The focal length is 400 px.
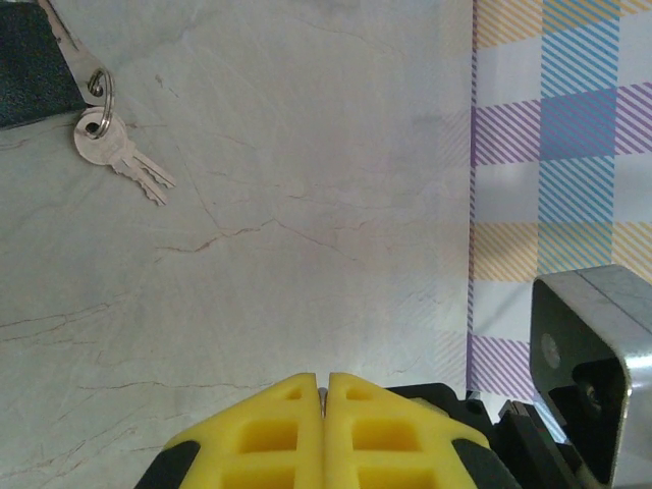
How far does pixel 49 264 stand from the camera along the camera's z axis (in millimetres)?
119

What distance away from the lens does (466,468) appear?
56 mm

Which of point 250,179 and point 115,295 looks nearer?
point 115,295

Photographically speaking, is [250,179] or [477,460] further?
[250,179]

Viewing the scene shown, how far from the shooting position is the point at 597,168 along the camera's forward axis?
53.1 centimetres

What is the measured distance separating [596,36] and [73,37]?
63.5 centimetres

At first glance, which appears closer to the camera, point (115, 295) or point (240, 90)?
point (115, 295)

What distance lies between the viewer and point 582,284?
11.1cm

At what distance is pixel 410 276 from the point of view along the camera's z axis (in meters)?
0.362

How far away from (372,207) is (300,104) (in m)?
0.104

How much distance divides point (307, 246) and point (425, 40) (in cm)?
27.1

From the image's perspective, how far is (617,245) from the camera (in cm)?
52.2

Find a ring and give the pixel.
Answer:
[108,114]

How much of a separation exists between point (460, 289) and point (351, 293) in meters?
0.285

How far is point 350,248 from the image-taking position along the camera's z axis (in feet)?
0.891

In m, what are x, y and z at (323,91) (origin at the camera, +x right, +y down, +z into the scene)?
(0.002, -0.092, 0.239)

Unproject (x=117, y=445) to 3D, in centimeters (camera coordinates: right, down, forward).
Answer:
(-7.1, 7.0, 13.9)

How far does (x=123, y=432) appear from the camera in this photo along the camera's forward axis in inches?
5.53

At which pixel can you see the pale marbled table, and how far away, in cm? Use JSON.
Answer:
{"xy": [307, 204], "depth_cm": 22.9}
